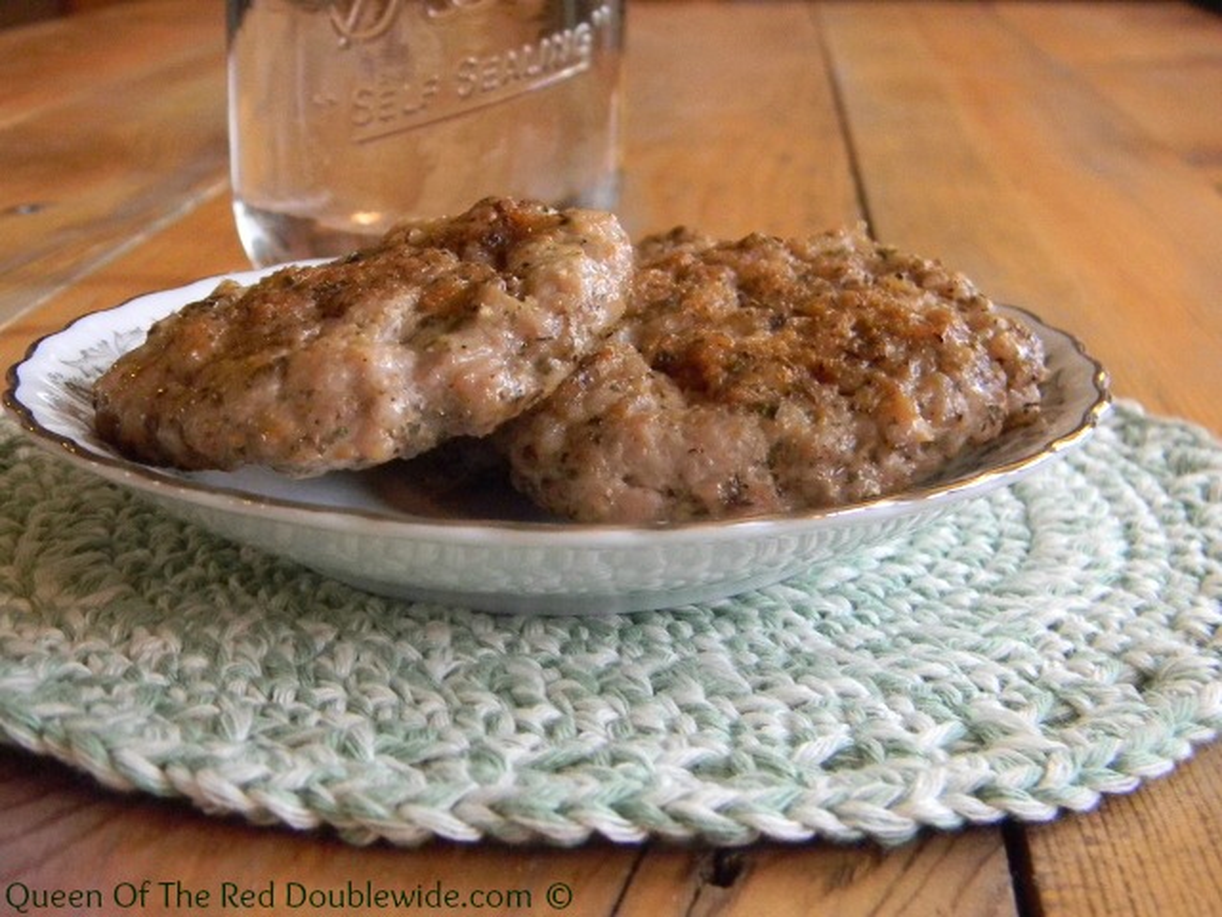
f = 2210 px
What's the z-distance of pixel x=247, y=425 from the camera? Tell me briefly. Maybe 29.4 cm.
depth of the browned sausage patty near x=776, y=384
Answer in a sentence. The camera is 31.6 cm from the browned sausage patty near x=776, y=384.
Tell me how far into the scene pixel x=16, y=600 sits, measured from the camera. Tell me briefly. Somewhere near 30.8 cm.
i need the depth for pixel x=942, y=690
Tell me briefly. Somewhere near 29.8 cm.
Find the distance between pixel x=602, y=723 and the camera. Tell me briefly. About 28.5 cm from the camera.
How much is the distance from pixel x=602, y=723 to the browned sausage patty near x=776, y=384? Tell me briefly. roughly 6.0 cm
Let me check the distance from pixel x=16, y=600 to pixel x=942, y=690. Answer in a sentence. It comes to 12.9 cm.
